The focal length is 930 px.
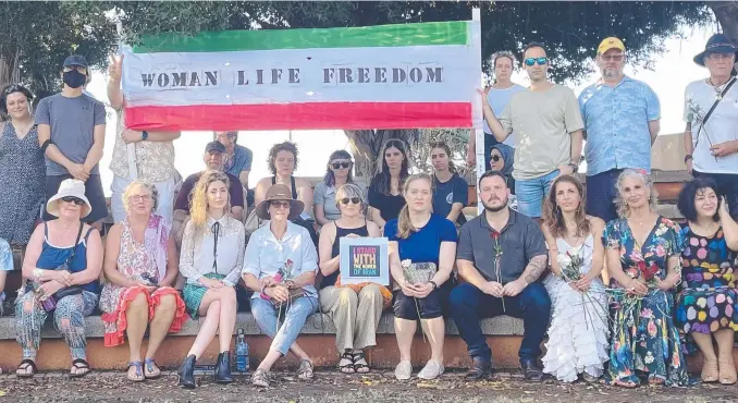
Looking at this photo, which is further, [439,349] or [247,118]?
[247,118]

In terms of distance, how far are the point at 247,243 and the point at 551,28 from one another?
187 inches

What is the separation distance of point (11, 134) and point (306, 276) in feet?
9.35

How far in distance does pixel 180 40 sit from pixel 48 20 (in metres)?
1.61

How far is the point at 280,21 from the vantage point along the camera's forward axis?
9.10 meters

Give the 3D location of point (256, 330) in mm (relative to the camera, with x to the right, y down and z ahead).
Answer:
(-858, 982, 7086)

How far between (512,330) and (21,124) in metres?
4.40

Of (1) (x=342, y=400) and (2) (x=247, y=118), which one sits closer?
(1) (x=342, y=400)

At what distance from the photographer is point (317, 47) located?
318 inches

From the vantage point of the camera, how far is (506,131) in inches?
304

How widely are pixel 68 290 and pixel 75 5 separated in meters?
2.33

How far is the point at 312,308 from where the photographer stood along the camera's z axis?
7.00m

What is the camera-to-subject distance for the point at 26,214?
771 cm

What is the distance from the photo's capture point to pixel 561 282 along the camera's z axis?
22.3 feet

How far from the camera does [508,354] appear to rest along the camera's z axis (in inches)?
275

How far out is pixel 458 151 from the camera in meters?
14.8

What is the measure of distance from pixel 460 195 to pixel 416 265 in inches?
53.2

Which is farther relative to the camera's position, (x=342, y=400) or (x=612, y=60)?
(x=612, y=60)

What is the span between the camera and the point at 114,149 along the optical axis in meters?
8.13

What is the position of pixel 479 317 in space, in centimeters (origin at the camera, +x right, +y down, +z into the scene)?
(82, 86, 688)

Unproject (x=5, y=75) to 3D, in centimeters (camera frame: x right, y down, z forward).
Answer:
(-368, -127, 942)
